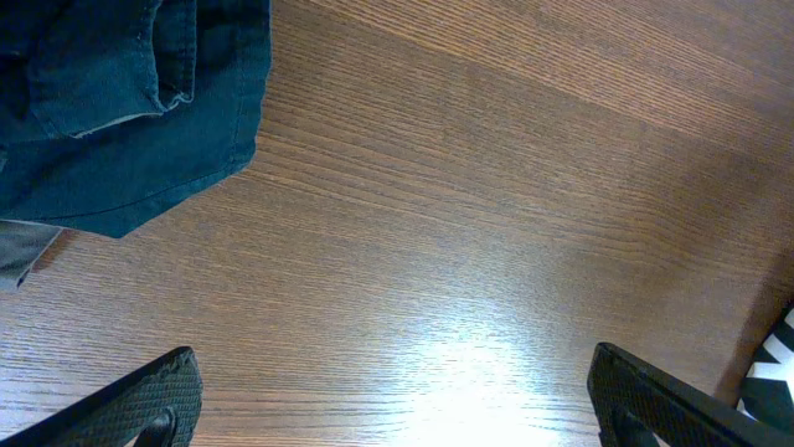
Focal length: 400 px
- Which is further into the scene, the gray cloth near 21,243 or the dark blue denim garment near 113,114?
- Farther: the gray cloth
